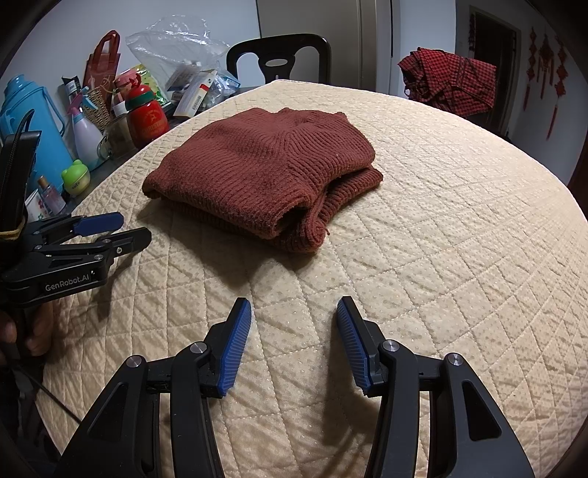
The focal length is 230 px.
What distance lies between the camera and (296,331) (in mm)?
117

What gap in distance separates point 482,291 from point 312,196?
5.40 inches

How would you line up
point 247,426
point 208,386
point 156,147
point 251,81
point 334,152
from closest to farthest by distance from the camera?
point 208,386 → point 247,426 → point 334,152 → point 156,147 → point 251,81

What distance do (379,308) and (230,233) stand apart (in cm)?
11.7

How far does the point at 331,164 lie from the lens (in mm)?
145

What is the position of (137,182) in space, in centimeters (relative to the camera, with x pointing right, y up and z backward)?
(-20.6, 8.6, -24.3)

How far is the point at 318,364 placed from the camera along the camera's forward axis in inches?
4.09

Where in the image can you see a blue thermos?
(33, 124)

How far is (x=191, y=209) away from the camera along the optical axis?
173 mm

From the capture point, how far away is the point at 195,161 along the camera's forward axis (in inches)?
6.32

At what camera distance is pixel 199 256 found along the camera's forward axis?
6.10 inches

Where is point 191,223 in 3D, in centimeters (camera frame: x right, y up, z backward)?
(-8.5, 2.0, -17.8)

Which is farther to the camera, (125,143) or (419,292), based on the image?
(125,143)

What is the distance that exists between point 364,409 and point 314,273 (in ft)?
0.281

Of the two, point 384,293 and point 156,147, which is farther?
point 156,147

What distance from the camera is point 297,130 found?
187 mm

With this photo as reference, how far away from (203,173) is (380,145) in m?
0.211

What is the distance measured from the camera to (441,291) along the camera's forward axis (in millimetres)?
121
